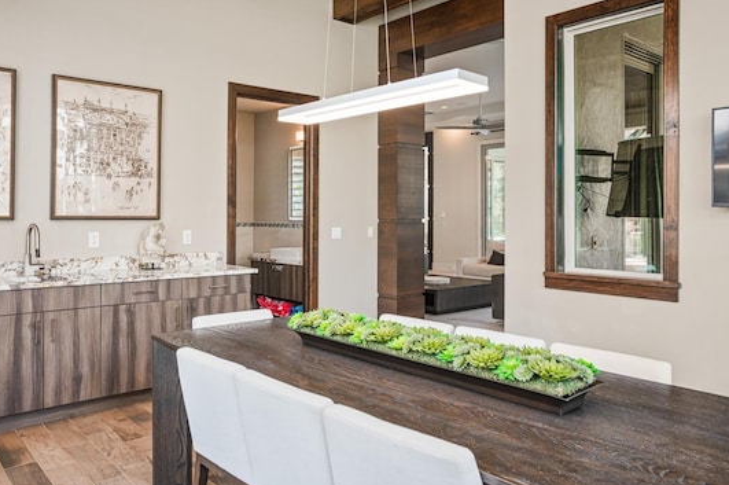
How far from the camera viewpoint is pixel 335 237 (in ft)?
17.2

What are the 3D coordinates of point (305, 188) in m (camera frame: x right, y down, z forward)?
(-0.52, -0.47, 5.10)

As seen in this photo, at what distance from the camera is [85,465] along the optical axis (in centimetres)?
290

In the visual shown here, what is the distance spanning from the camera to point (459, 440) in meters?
1.44

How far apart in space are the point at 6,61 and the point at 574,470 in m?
3.83

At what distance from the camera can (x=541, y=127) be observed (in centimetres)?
366

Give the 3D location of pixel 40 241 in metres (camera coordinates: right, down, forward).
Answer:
(-2.04, -0.01, 3.68)

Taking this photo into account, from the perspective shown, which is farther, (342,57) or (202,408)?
(342,57)

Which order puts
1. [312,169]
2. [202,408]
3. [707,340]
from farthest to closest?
[312,169], [707,340], [202,408]

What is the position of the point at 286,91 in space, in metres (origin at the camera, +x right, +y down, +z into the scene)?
(-0.66, -1.27, 4.87)

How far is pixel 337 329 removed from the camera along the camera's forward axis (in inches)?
91.3

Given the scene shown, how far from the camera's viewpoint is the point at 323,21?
5.12 meters

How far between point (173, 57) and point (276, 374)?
3093 millimetres

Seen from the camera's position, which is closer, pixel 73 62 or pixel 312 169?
pixel 73 62

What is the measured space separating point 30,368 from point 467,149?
8839 millimetres

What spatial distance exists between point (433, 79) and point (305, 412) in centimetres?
132

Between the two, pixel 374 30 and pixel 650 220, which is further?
pixel 374 30

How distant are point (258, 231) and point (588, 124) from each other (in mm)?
5487

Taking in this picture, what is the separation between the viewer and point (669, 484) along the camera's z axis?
120 cm

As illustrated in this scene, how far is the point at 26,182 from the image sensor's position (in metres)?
3.63

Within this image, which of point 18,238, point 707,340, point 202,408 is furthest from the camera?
point 18,238

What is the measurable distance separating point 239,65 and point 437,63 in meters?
3.53

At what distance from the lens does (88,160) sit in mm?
3869
